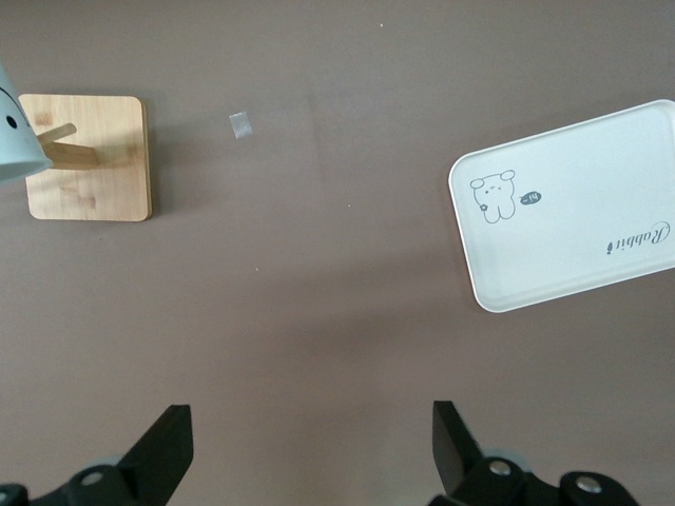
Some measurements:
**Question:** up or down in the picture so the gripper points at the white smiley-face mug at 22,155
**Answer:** Up

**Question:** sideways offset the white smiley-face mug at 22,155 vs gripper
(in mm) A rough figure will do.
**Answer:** Left 221 millimetres

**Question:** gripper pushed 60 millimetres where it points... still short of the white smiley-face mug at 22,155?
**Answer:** Yes

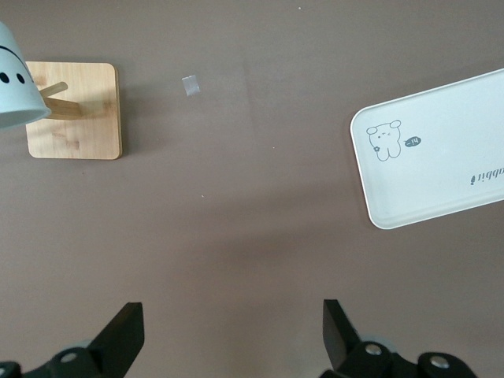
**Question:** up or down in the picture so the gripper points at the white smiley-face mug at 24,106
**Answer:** Up

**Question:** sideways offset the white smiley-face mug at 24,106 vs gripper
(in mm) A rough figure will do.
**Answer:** Left 199 millimetres

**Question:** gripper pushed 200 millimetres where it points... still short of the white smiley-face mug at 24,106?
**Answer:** No

